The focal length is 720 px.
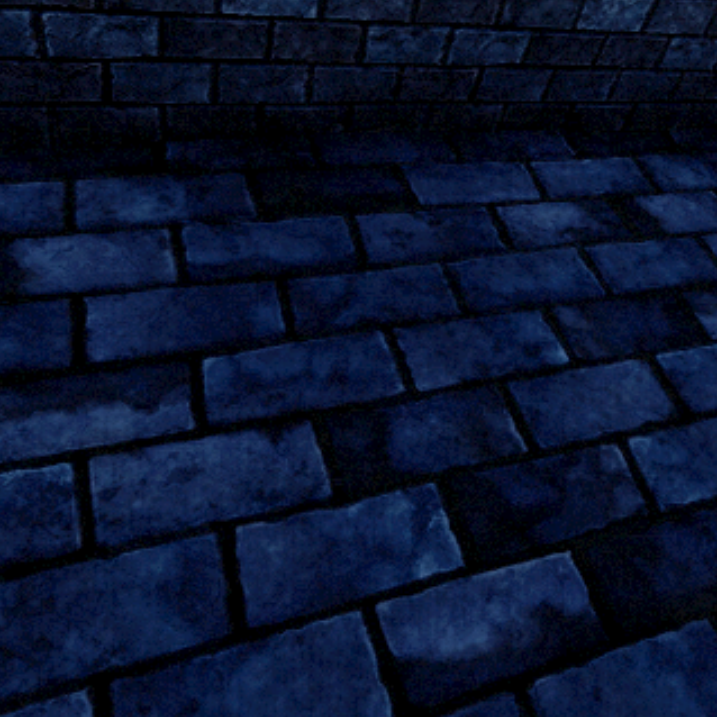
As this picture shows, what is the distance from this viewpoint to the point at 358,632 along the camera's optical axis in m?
1.87

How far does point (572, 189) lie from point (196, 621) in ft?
7.51

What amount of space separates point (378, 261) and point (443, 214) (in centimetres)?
41

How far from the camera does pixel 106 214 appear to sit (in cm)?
255

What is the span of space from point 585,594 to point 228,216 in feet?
5.68

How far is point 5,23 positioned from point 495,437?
81.1 inches

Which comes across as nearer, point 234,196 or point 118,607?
point 118,607

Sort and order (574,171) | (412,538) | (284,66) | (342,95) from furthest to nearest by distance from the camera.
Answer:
(574,171) > (342,95) > (284,66) > (412,538)

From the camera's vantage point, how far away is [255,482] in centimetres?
207

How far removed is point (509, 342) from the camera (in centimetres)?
251

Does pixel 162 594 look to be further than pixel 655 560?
No

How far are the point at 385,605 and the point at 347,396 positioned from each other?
0.63 meters

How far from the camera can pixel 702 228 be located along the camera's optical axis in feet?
10.2

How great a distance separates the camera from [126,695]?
1.74 metres

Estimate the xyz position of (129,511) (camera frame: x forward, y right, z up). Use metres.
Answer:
(1.97, -0.58, -0.37)

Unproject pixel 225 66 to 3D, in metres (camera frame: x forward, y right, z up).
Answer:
(2.63, -0.49, 1.11)

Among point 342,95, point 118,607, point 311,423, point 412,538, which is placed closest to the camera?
point 118,607

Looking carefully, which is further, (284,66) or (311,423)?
(284,66)

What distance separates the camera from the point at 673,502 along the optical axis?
7.33 feet

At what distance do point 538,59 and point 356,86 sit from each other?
2.73ft

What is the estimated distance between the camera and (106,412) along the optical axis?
6.98 feet

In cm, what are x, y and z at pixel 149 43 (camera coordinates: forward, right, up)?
(249, -73, 112)

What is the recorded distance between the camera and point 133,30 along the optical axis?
2.43 metres
